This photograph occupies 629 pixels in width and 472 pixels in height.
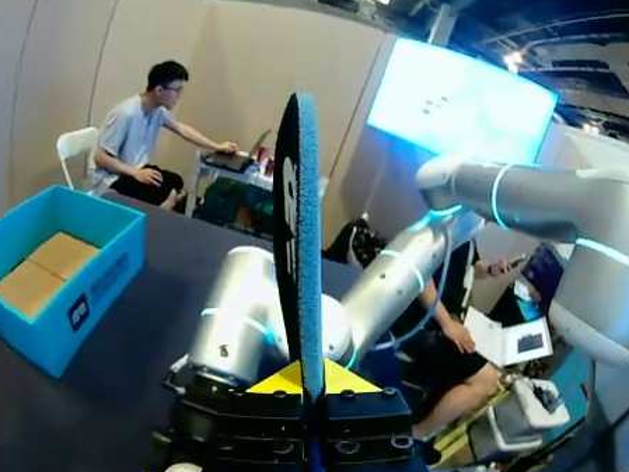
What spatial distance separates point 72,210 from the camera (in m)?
0.559

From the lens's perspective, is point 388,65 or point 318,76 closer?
point 388,65

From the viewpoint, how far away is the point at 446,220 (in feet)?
1.708

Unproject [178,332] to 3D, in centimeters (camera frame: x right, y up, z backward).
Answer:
(-26.6, -18.6, -51.4)

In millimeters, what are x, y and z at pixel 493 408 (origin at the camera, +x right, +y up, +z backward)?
(1004, -951, -1222)

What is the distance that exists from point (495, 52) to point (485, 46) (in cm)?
22.4

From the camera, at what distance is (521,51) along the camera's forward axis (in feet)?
12.308

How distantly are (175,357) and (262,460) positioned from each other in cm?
48.9

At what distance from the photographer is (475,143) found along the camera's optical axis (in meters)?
1.405

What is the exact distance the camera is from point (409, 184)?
1.973 metres

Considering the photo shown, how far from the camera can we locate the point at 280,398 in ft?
0.275

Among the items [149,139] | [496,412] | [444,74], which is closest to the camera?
[496,412]

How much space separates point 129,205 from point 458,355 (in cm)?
136.5

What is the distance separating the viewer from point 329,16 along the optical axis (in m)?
1.732

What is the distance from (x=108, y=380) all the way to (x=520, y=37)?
20.454 ft

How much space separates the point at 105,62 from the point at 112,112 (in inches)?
33.78

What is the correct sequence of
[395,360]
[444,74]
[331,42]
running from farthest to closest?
[331,42] > [444,74] > [395,360]

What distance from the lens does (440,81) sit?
143.7 cm

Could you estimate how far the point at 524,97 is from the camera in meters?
1.133

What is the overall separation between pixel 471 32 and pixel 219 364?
6255 mm

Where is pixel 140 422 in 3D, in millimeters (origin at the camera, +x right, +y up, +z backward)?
(-265, -280, -326)

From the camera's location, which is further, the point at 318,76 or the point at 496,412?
the point at 318,76

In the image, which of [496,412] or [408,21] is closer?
[496,412]
